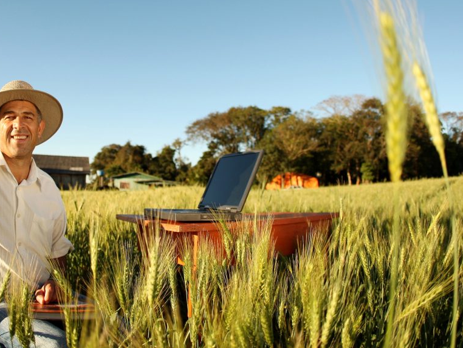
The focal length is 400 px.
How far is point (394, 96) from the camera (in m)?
0.728
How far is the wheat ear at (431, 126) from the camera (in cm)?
82.3
